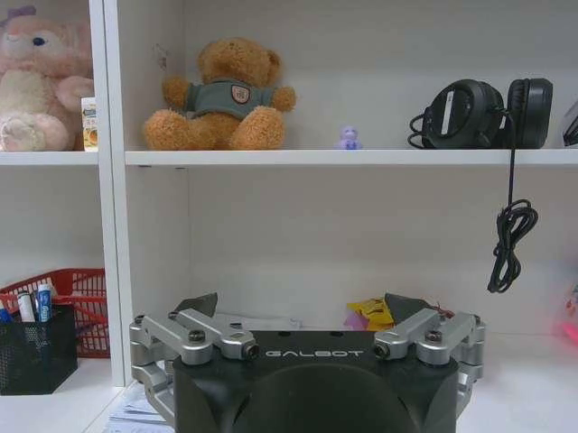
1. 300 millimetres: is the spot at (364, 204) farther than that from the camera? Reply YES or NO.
YES
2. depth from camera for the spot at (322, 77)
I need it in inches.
26.6 inches
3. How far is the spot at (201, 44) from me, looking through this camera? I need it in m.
0.686 metres
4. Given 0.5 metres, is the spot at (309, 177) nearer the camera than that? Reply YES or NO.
NO
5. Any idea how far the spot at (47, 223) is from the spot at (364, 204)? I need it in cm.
67.3 centimetres
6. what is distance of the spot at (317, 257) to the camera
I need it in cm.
71.5 centimetres
